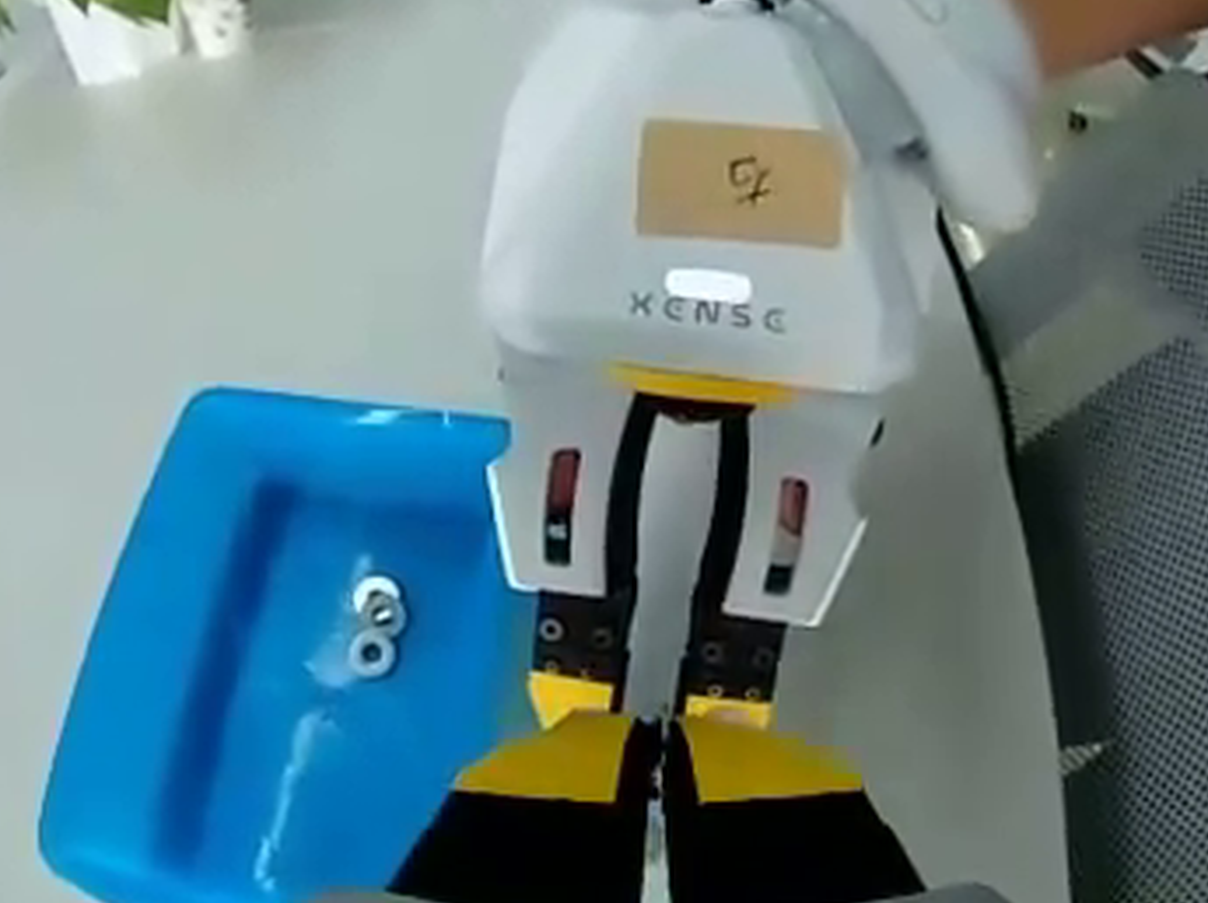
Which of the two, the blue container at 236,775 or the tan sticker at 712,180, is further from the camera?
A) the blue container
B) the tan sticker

A

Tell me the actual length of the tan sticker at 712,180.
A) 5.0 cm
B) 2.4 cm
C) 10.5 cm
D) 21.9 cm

B

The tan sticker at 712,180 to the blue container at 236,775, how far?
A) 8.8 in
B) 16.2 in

A

